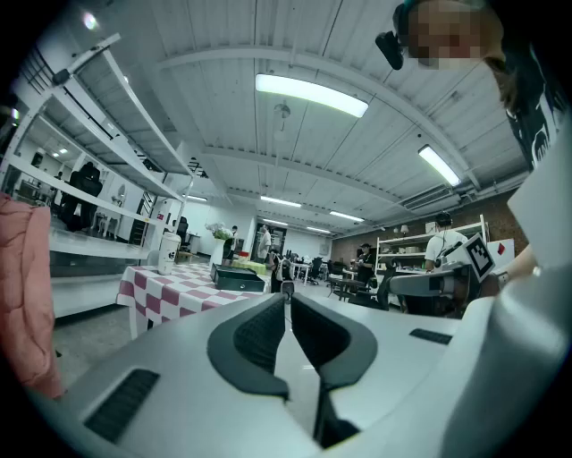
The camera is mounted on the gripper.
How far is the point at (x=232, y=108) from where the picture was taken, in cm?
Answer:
161.3
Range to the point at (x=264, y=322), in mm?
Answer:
77
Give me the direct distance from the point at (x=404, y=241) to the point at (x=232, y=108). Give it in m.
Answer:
4.993
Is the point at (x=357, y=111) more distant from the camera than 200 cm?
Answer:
no
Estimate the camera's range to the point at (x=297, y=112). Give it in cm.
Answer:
158.5
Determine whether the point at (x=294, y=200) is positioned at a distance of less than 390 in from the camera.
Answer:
yes
